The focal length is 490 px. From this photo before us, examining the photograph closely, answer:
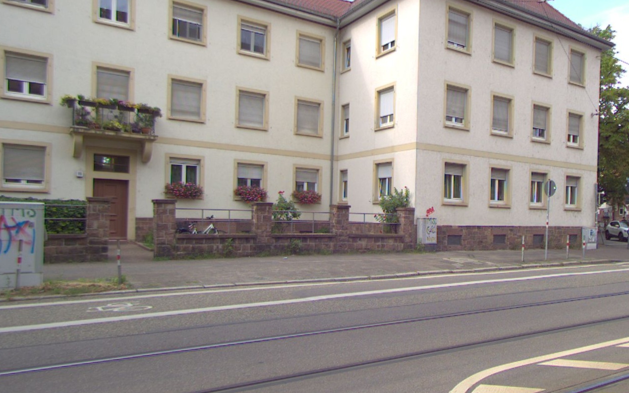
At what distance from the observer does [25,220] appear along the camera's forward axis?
9.44 meters

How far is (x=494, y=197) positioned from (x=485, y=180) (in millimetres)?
1105

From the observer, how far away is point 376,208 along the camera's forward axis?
804 inches

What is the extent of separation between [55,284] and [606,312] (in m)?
9.67

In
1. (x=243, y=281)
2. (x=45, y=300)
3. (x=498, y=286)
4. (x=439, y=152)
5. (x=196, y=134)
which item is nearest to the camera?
(x=45, y=300)

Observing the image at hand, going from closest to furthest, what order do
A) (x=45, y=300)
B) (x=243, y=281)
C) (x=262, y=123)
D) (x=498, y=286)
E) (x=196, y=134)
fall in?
(x=45, y=300) → (x=498, y=286) → (x=243, y=281) → (x=196, y=134) → (x=262, y=123)

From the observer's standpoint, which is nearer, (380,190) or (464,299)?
(464,299)

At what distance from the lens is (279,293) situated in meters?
8.95

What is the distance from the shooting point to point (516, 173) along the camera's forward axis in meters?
21.2

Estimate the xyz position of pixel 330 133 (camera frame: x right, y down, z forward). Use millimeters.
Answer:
(808, -2918, 23516)

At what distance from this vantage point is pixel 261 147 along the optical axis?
2199 centimetres

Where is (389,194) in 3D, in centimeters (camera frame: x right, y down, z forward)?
(294, -7, 1882)

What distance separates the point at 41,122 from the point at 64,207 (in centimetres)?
610

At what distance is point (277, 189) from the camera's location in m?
19.1

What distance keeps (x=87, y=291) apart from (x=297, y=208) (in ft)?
46.1

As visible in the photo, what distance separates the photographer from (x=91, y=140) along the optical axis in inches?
747

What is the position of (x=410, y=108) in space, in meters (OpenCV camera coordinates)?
(3.70, -3.27, 18.60)

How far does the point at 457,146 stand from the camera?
19.5m

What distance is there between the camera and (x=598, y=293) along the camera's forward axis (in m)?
9.04

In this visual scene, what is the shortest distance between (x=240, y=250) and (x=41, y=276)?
5798 mm

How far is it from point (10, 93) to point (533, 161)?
20.7m

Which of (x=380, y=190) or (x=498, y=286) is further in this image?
(x=380, y=190)
